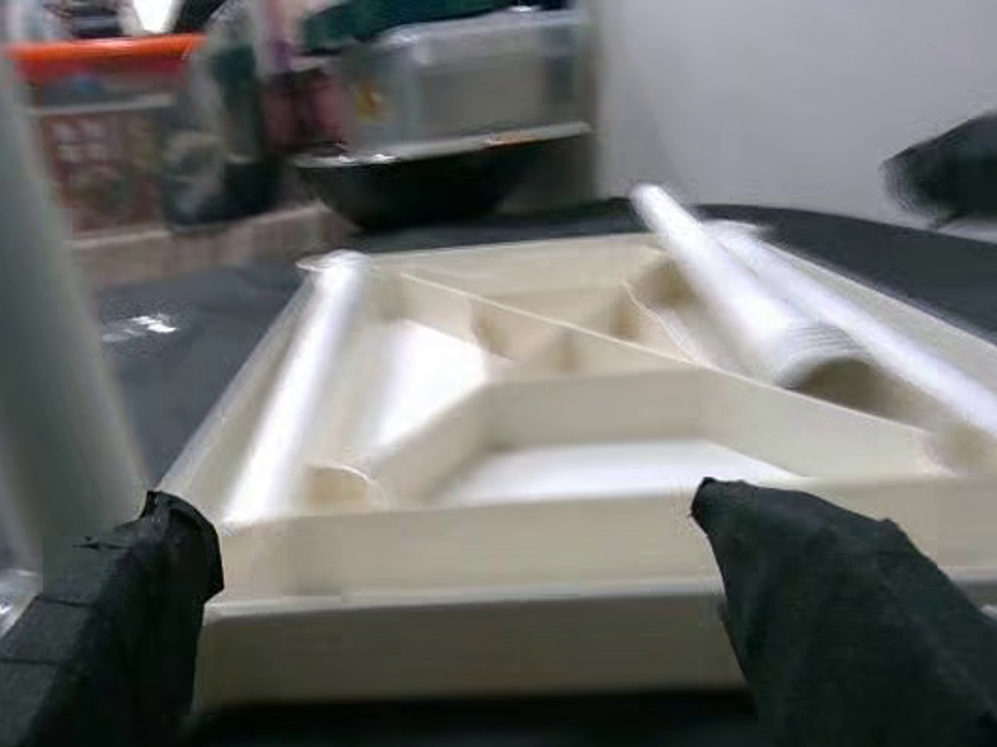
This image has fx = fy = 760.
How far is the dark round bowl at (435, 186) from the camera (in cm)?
89.1
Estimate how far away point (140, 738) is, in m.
0.076
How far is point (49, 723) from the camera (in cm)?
6.1
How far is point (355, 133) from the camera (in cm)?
89.0
